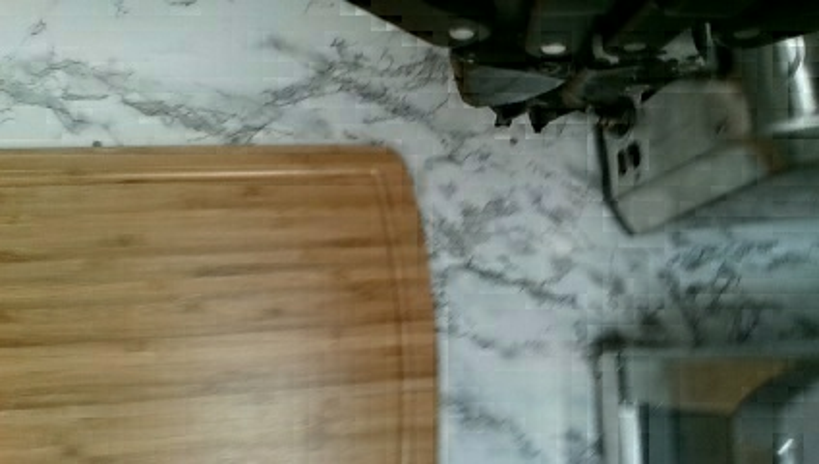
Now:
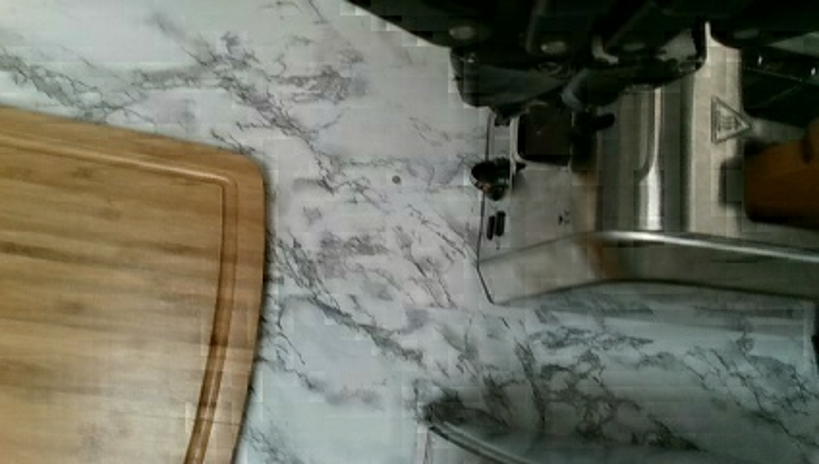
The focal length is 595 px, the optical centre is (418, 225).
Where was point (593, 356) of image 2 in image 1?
[728, 269]
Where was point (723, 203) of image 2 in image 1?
out of view
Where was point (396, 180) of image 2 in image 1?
[514, 142]
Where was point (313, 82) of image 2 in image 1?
[420, 67]
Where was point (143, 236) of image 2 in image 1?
[316, 237]
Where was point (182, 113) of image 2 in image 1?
[315, 121]
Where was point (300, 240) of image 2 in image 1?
[444, 215]
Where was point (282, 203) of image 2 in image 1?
[421, 185]
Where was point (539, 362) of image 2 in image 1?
[682, 284]
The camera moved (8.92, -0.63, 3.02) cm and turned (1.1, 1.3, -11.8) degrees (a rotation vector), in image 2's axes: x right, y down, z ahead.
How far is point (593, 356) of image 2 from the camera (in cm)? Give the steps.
Same point in image 1: (728, 269)
Lens distortion: small
Without the rotation = (728, 269) rotated by (-1.1, -1.3, 11.8) degrees = (695, 340)
Disparity in x = 695 - 593 = 102 px
Pixels from centre = 695 - 418 = 277 px
Depth = (focal length × move right - pixels from centre × move ahead) / disparity = (595 × 8.92 - 277 × 3.02) / 102 = (5307.4 - 836.54) / 102 = 4470.86 / 102 = 43.8 cm
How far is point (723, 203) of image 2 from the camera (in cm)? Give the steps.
Same point in image 1: out of view, so can't triangulate
Depth ≈ 26.0 cm
